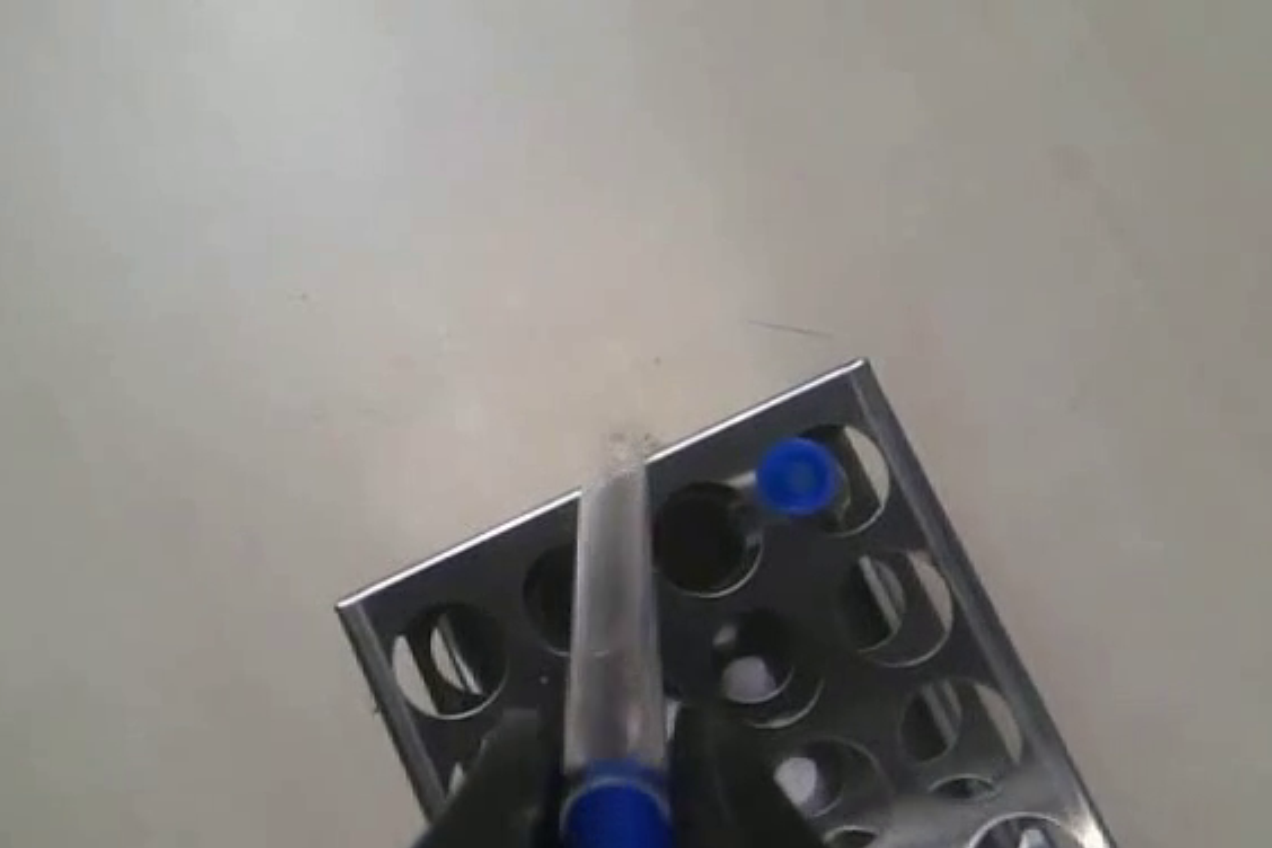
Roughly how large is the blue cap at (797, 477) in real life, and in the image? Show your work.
Actual size: about 1.3 cm
Edges: (756, 477), (840, 477)
Size in pixels = 840 - 756 = 84 px
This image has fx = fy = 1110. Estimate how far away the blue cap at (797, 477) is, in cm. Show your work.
Distance from the camera = focal length * actual size / size in pixels = 1110 * 1.3 / 84 = 17.2 cm
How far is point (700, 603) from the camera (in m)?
0.202
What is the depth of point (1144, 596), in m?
0.284
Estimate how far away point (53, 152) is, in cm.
30.5
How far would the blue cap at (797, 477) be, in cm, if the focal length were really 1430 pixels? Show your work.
Distance from the camera = focal length * actual size / size in pixels = 1430 * 1.3 / 84 = 22.1 cm
